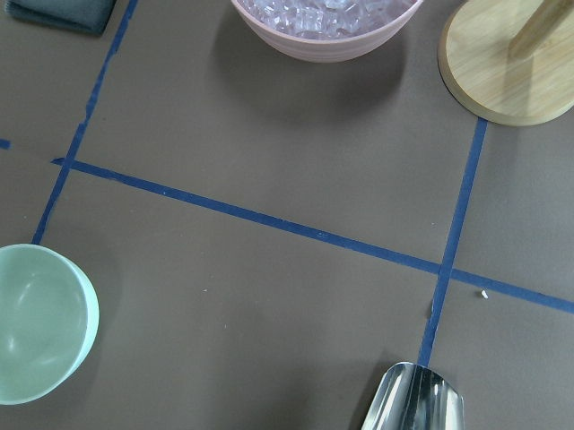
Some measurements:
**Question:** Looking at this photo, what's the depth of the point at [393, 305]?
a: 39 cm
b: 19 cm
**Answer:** a

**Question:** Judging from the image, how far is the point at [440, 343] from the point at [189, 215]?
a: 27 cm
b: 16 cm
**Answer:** a

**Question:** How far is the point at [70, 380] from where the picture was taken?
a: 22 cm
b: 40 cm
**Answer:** b

